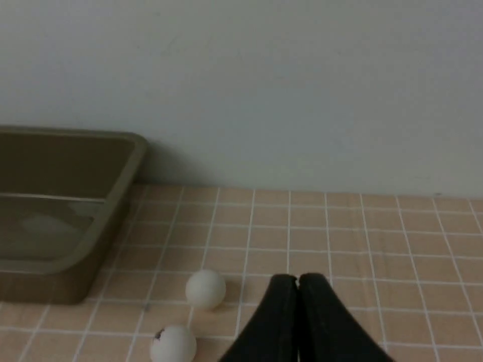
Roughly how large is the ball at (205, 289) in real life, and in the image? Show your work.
Actual span: about 3.8 cm
Edge pixels: (205, 269), (205, 309)
Span in the image = 309 - 269 = 40 px
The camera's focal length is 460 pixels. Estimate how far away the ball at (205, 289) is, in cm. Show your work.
Distance from the camera = focal length * actual span / span in the image = 460 * 3.8 / 40 = 43.7 cm
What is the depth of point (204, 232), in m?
0.555
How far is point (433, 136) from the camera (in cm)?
56.6
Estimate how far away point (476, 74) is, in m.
0.513
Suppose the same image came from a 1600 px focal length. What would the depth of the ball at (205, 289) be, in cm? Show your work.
Distance from the camera = focal length * actual span / span in the image = 1600 * 3.8 / 40 = 152.0 cm
